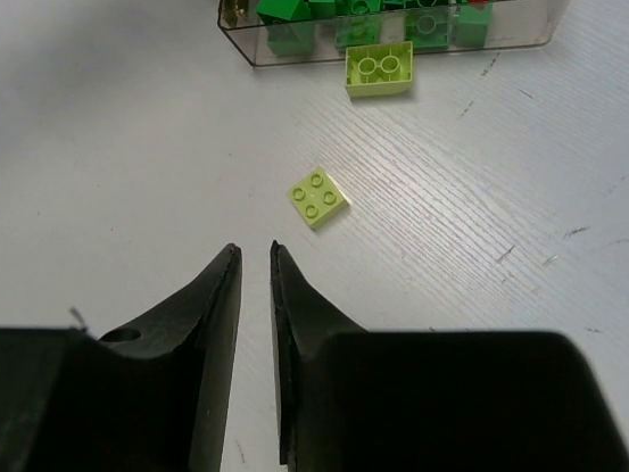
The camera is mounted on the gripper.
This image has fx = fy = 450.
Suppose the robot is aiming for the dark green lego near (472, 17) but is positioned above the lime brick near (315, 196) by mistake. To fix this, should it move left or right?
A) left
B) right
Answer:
B)
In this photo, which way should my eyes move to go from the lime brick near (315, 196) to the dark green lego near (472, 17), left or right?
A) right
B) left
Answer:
A)
